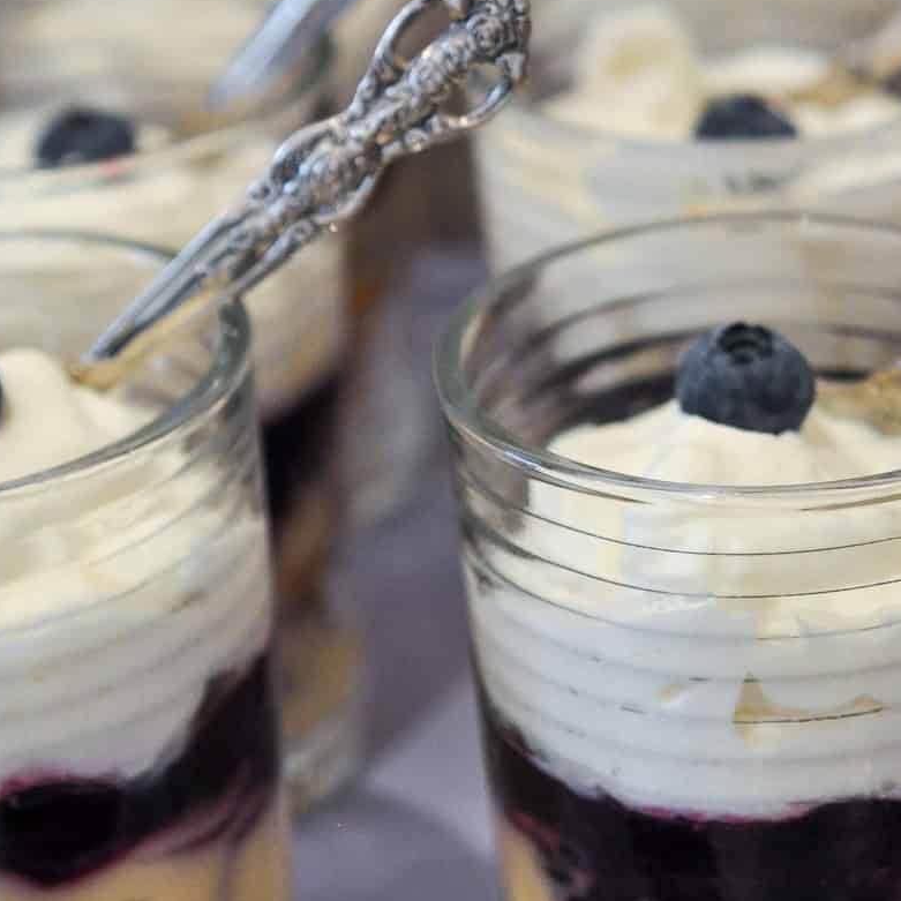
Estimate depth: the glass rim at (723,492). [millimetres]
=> 328 millimetres
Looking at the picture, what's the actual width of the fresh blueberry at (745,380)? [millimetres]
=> 14 millimetres
